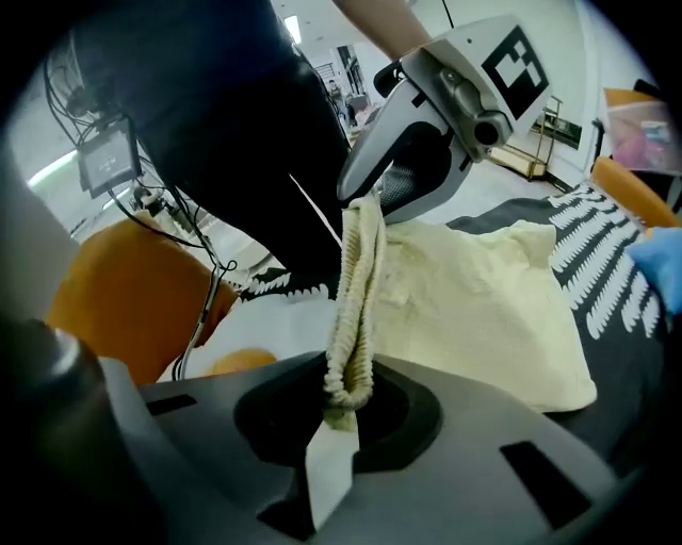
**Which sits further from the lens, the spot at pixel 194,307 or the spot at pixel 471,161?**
spot at pixel 194,307

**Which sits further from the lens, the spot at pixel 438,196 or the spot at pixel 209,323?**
spot at pixel 209,323

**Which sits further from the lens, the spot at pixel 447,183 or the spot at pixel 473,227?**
spot at pixel 473,227

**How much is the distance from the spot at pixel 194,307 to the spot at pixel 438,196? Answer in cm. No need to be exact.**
39

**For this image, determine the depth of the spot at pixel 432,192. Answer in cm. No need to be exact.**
11

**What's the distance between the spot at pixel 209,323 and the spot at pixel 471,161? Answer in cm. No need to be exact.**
43

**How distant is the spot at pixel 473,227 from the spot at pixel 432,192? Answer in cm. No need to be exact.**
23

